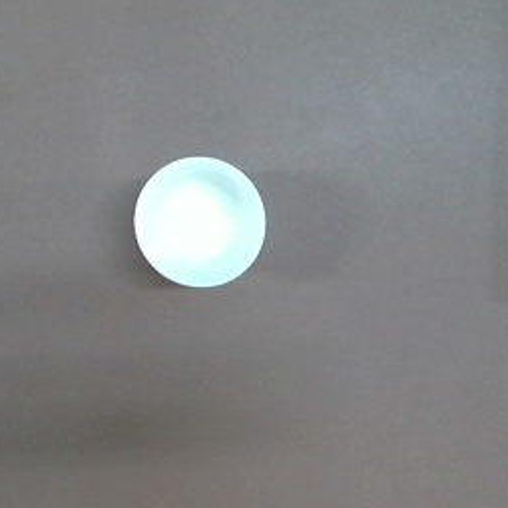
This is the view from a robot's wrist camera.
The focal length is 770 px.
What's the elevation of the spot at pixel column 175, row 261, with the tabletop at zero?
approx. 6.5 cm
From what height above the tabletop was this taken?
approx. 53.7 cm
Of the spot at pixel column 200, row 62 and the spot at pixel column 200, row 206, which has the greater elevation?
the spot at pixel column 200, row 206
